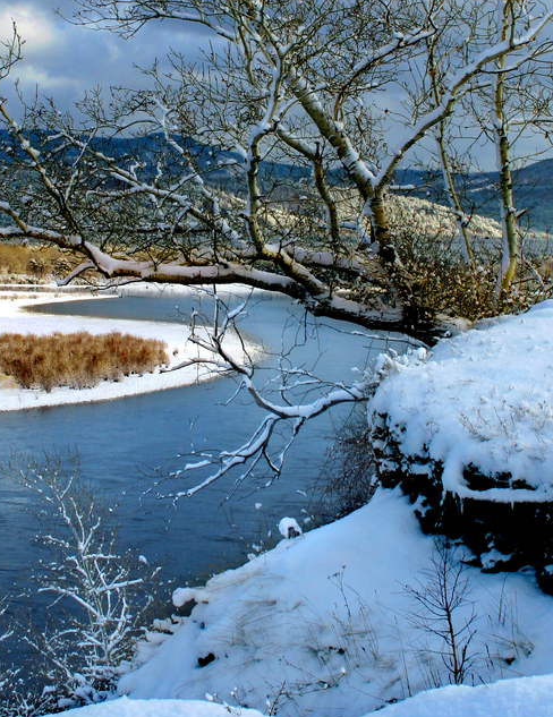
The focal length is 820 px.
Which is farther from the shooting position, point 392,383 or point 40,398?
point 40,398

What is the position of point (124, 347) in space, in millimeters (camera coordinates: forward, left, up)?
(29957, 5637, 441)

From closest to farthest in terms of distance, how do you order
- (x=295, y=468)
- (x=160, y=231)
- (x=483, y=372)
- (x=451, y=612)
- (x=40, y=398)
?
1. (x=451, y=612)
2. (x=483, y=372)
3. (x=160, y=231)
4. (x=295, y=468)
5. (x=40, y=398)

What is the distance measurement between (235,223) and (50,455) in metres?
10.2

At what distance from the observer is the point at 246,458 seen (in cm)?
891

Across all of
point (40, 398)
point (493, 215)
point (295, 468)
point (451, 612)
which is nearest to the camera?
point (451, 612)

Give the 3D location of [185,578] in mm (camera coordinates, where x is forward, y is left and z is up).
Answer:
(10826, 1195, -2796)

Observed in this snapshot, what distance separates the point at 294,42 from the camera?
7.73 metres

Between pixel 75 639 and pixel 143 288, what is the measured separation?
63.7 meters

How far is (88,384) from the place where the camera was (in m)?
25.6

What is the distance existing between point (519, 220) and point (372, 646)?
25.9 ft

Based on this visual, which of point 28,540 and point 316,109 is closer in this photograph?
point 316,109

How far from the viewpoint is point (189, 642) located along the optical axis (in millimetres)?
7694

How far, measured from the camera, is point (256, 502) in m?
13.7

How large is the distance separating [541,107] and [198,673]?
851cm

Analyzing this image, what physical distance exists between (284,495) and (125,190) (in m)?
6.83

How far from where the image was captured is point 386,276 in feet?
30.3

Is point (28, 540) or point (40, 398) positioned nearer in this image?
point (28, 540)

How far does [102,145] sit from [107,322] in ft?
106

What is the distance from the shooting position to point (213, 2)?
28.2ft

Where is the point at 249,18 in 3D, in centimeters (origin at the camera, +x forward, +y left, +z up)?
(828, 27, 357)

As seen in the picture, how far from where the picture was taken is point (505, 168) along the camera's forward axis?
438 inches

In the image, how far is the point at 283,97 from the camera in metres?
8.02
